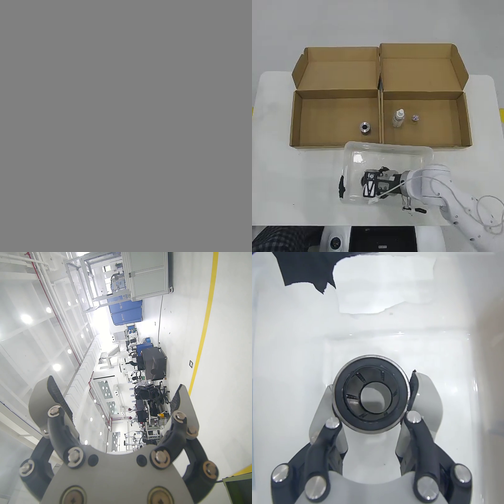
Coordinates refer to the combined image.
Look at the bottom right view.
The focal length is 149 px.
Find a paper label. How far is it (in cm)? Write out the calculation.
Pixel: (384, 286)
Edge pixels: (335, 285), (432, 282)
Size in the image = √((432 − 335)² + (285 − 282)²) = 97 px
Real size ≈ 7.0 cm
Depth = focal length × real size ÷ size in the image = 149 × 7.0 ÷ 97 = 10.8 cm
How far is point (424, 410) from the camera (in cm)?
9.6
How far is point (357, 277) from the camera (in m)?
0.098
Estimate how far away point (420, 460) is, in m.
0.067
